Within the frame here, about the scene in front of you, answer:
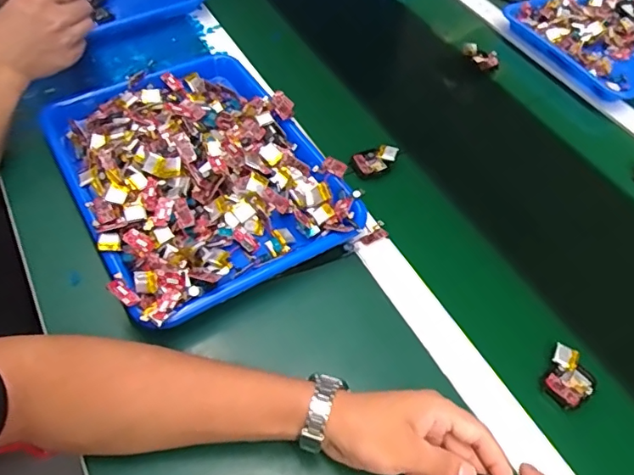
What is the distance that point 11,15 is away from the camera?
51.6 centimetres

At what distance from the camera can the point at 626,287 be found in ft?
3.972

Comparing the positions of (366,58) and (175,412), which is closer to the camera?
(175,412)

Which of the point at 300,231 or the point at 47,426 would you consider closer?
the point at 47,426

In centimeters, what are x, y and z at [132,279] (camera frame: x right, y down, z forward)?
(-16.4, 3.7, 46.2)

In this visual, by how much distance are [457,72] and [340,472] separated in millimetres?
1081

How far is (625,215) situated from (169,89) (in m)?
1.044

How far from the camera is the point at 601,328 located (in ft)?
4.026

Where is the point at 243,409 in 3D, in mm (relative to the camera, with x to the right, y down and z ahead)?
(-54, 125, 376)

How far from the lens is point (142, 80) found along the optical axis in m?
0.613

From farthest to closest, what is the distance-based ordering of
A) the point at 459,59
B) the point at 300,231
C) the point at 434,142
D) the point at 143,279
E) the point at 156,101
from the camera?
1. the point at 434,142
2. the point at 459,59
3. the point at 156,101
4. the point at 300,231
5. the point at 143,279

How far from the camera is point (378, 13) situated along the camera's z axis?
1.188 meters

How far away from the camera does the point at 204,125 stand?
58.7 centimetres

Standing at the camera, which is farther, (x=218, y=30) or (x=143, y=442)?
(x=218, y=30)

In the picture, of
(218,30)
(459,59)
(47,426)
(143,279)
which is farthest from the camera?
(459,59)

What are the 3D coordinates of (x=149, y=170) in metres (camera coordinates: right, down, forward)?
(-0.165, -0.067, 0.512)

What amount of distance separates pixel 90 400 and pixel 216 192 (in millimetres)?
236

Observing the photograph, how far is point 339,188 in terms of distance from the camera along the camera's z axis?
53.8 cm

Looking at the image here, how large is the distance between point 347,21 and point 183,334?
3.067 feet

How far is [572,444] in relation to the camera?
0.437 meters

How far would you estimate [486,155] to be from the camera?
1319mm

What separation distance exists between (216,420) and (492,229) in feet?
3.647

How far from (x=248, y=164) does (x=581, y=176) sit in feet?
3.167
